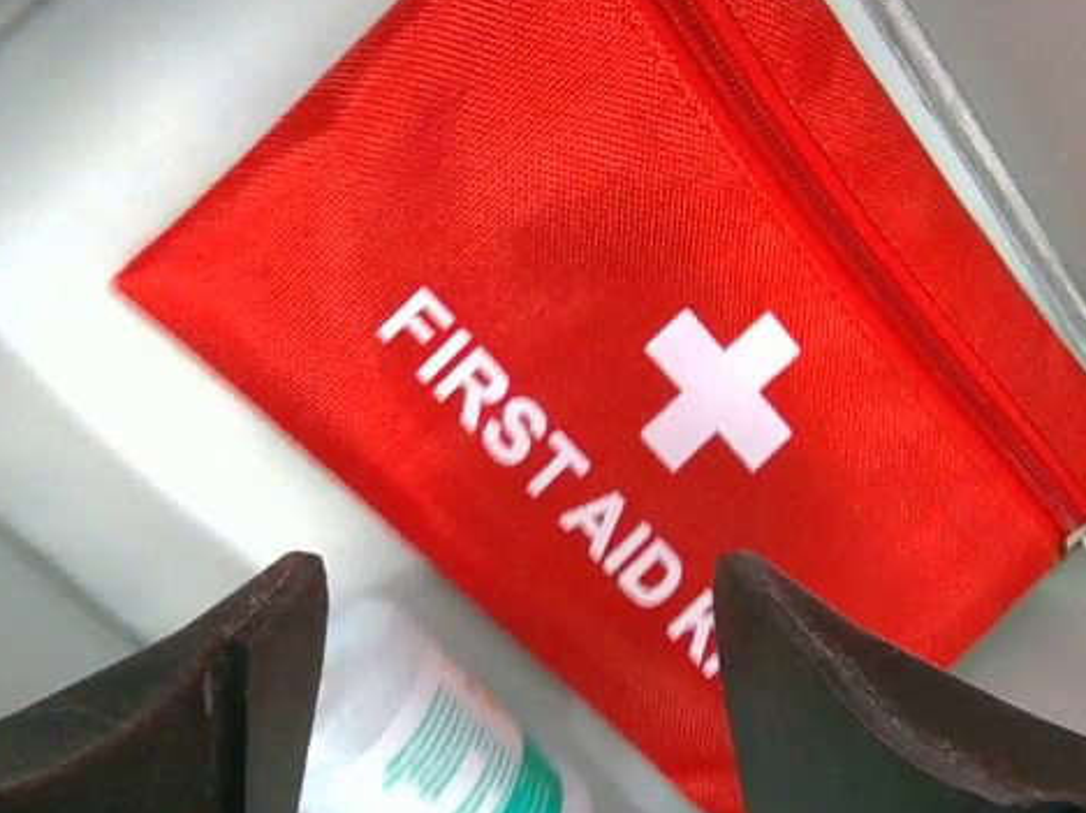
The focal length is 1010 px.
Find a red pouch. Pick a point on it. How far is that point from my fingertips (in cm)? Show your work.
Where the fingertips would meet: at (519, 569), depth: about 15.0 cm
Red pouch: at (589, 274), depth: about 19.6 cm
Forward = object depth - fingertip depth = 19.6 - 15.0 = 4.6 cm
Right of the fingertips: about 1.3 cm
Down from the fingertips: about -5.2 cm
Straight-line distance = sqrt(forward^2 + right^2 + down^2) = sqrt(4.6^2 + 1.3^2 + (-5.2)^2) = 7.1 cm
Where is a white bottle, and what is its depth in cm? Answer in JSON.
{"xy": [448, 809], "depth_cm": 19.0}
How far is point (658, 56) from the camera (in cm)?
18.8
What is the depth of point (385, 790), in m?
0.18
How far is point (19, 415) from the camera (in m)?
0.20
